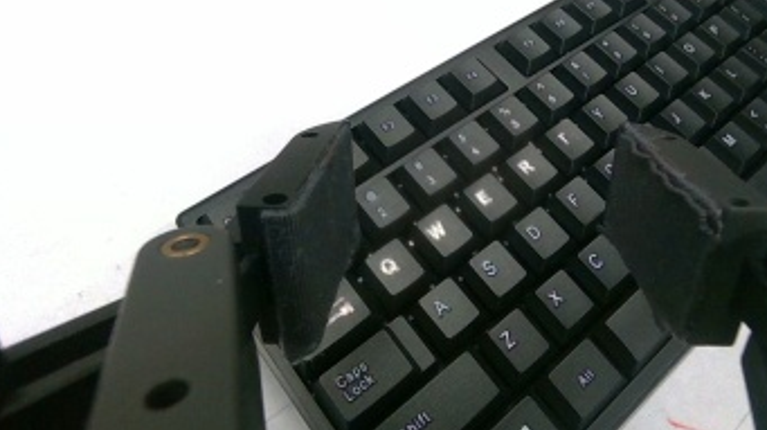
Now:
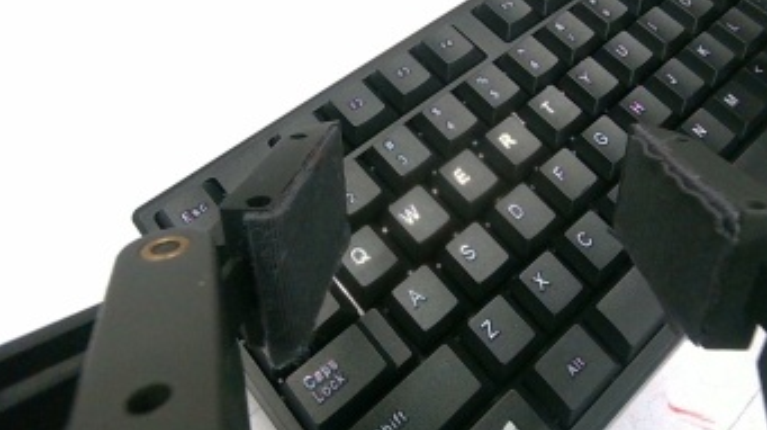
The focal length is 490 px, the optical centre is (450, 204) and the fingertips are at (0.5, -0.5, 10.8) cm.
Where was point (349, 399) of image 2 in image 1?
[377, 399]
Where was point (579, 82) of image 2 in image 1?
[592, 116]
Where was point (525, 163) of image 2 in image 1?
[542, 188]
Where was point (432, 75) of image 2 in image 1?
[459, 103]
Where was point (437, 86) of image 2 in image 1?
[462, 114]
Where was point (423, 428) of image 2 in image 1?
[445, 429]
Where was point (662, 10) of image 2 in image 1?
[668, 55]
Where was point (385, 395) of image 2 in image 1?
[411, 396]
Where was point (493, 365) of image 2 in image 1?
[510, 373]
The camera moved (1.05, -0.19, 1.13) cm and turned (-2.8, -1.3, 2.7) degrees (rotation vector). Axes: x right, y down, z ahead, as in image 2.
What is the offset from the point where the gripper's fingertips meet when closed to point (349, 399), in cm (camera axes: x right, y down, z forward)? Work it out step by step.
In image 1: (377, 399)
Lens distortion: small
Without the rotation = (377, 399) rotated by (2.8, 1.3, -2.7) degrees = (398, 374)
Parallax in x = 398 - 349 = 49 px
Pixels from centre = 398 - 450 = -52 px
Depth = (focal length * move right - pixels from centre * move ahead) / parallax = (490 * 1.05 - (-52) * 1.13) / 49 = (514.5 - (-58.76)) / 49 = 573.26 / 49 = 11.7 cm
Right of the camera = (x - centre x) * depth / focal length = (349 - 450) * 11.7 / 490 = -2.4 cm
Down from the camera = (y - centre y) * depth / focal length = (399 - 204) * 11.7 / 490 = 4.7 cm
From the fingertips = (right, down, depth) - fingertips = (-2.4, 4.7, 11.7) - (0.5, -0.5, 10.8) = (-2.9, 5.2, 0.9) cm
Would the fingertips close on that exact spot? no
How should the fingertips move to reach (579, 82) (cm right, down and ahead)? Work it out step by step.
In image 1: (592, 116)
Lens distortion: small
Without the rotation = (592, 116) rotated by (2.8, 1.3, -2.7) degrees = (601, 83)
Parallax in x = 601 - 579 = 22 px
Pixels from centre = 601 - 450 = 151 px
Depth = (focal length * move right - pixels from centre * move ahead) / parallax = (490 * 1.05 - 151 * 1.13) / 22 = (514.5 - 170.63) / 22 = 343.87 / 22 = 15.6 cm
Right of the camera = (x - centre x) * depth / focal length = (579 - 450) * 15.6 / 490 = 4.1 cm
Down from the camera = (y - centre y) * depth / focal length = (82 - 204) * 15.6 / 490 = -3.9 cm
From the fingertips = (right, down, depth) - fingertips = (4.1, -3.9, 15.6) - (0.5, -0.5, 10.8) = (3.6, -3.4, 4.8) cm
Would the fingertips close on that exact spot? no
